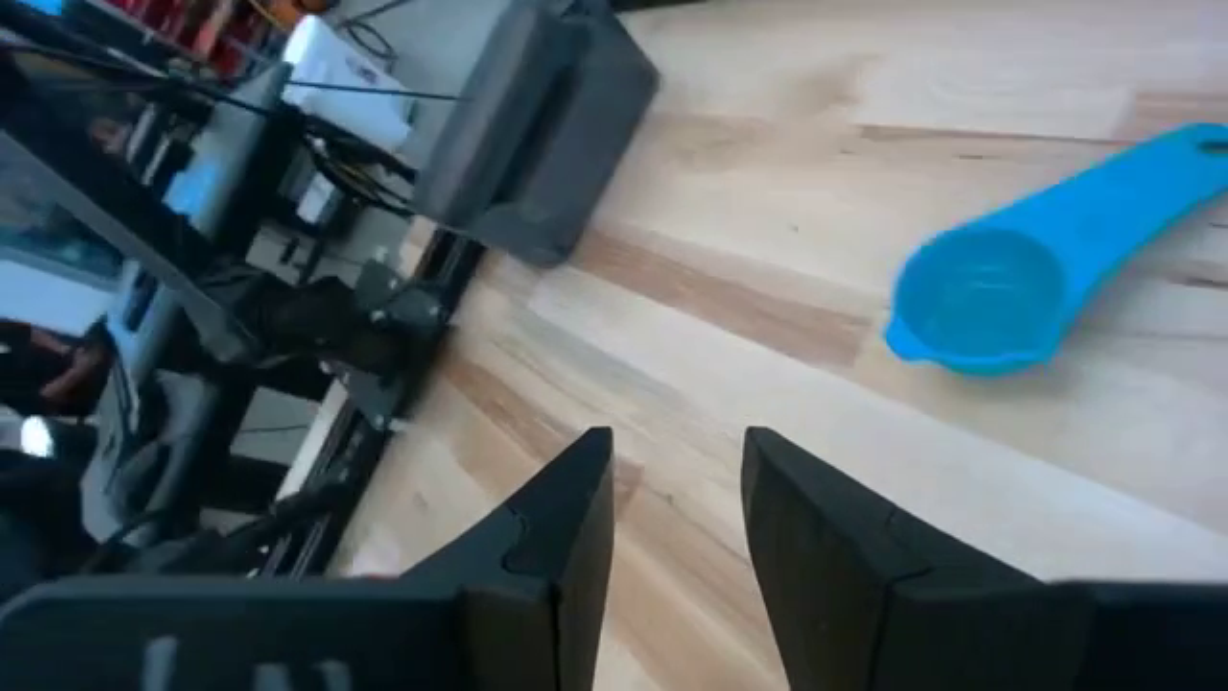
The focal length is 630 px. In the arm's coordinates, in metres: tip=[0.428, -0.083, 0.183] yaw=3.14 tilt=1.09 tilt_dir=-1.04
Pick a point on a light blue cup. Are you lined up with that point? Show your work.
Light blue cup: pixel (994, 286)
Where the gripper would land if it went straight down: (1012, 581)
Gap right in the picture ≈ 0.028 m, after correcting for the viewing angle (in raw pixels, the point is left of the landing spot)
Gap up in the picture ≈ 0.106 m
Picture right, in the arm's axes = (cos(yaw), sin(yaw)) = (cos(3.14), sin(3.14)) = (-1.000, 0.002)
Picture up, in the arm's axes = (-sin(yaw), cos(yaw)) = (-0.002, -1.000)
Move = gap right * picture right + gap up * picture up = 0.028 * (-1.000, 0.002) + 0.106 * (-0.002, -1.000) = (-0.028, -0.106) m
Target = tip + move = (0.428, -0.083) + (-0.028, -0.106) = (0.400, -0.189) m
Distance to move = sqrt((-0.028)^2 + (-0.106)^2) = 0.110 m
Lined up (within 0.02 m)? 0.110 >= 0.02, so no
